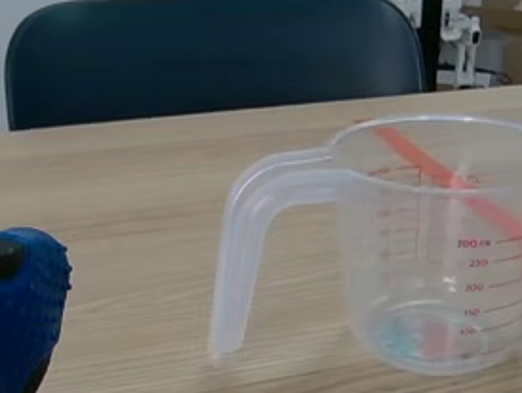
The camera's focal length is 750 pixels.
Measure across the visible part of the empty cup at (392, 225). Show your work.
True size ≈ 10.4 cm
Endpoints: (382, 359), (402, 116)
Apparent size = √((402 − 382)² + (359 − 116)²) = 244 px
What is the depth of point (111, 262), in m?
0.398
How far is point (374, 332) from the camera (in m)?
0.306
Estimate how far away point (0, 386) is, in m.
0.098
